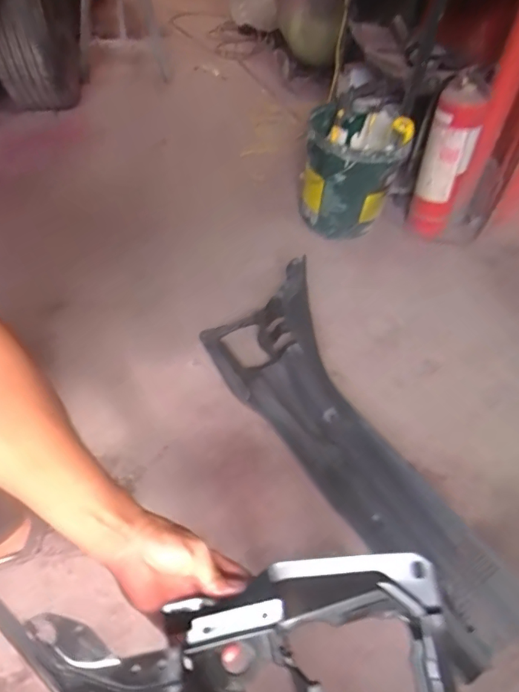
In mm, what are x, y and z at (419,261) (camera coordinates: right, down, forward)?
(484, -255, 1464)

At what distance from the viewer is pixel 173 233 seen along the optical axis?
1901mm

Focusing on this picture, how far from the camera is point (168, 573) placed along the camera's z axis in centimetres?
45.8

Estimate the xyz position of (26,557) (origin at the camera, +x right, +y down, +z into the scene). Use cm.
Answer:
(-37.8, 34.3, 78.4)

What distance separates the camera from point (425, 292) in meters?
1.363

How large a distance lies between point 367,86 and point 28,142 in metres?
1.287

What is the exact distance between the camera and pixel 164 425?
1.036 metres

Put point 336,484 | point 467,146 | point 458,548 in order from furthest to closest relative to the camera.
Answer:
point 467,146 → point 336,484 → point 458,548

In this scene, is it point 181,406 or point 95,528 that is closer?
point 95,528

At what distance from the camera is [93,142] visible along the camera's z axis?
6.602 feet

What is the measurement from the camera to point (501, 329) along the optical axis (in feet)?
4.256

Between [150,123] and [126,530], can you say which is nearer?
[126,530]

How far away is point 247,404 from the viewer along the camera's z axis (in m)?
1.071

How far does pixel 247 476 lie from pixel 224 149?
1.553m

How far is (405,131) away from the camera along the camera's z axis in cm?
134.3

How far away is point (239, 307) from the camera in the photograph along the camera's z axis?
1.589 m

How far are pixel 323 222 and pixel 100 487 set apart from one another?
47.54 inches

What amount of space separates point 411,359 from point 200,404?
0.552 m

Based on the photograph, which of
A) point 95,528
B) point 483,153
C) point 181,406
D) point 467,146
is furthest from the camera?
point 483,153

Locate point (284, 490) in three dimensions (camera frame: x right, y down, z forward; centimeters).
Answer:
(4.9, 28.1, 94.3)

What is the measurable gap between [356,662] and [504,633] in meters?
0.224

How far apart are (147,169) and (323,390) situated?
146.3 cm

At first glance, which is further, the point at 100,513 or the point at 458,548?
the point at 458,548
